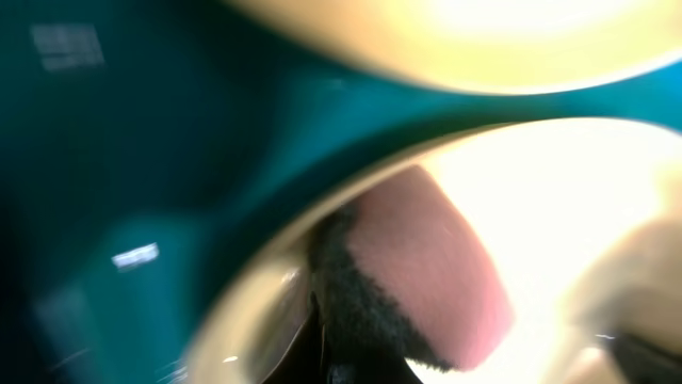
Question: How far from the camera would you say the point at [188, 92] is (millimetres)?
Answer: Approximately 80 millimetres.

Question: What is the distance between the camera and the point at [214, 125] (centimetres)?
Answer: I'd estimate 8.6 centimetres.

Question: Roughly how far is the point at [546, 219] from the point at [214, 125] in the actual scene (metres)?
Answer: Around 0.111 metres.

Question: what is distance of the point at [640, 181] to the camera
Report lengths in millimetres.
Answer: That's 120 millimetres.

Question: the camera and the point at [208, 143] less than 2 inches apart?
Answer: No

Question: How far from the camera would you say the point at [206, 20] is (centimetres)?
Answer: Somewhere near 7.4 centimetres.

